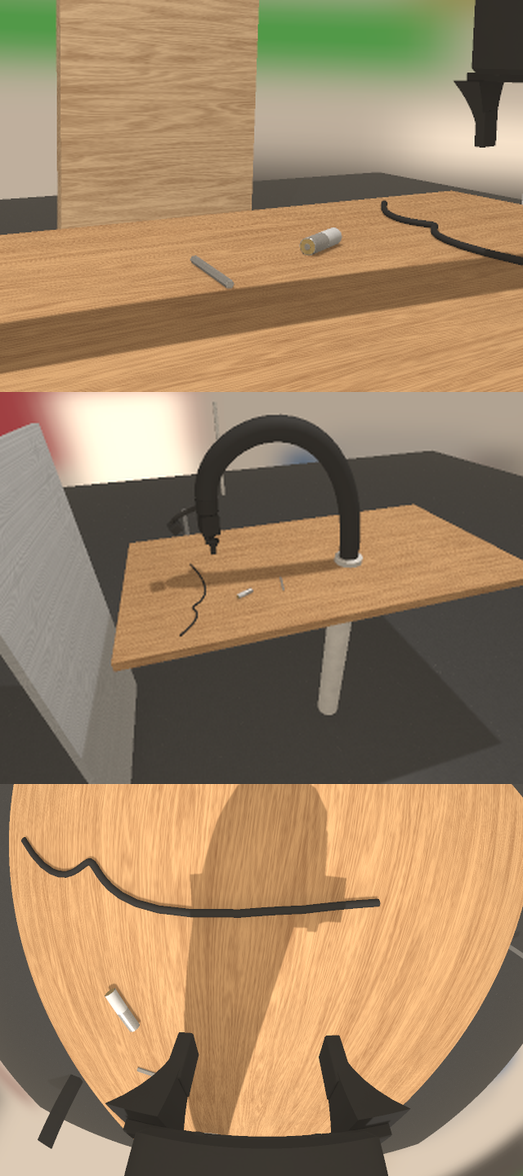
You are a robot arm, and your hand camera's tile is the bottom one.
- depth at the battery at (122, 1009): 20.3 cm
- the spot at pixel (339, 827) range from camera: 13.3 cm
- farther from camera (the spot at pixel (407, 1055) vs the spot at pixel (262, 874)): The spot at pixel (407, 1055)
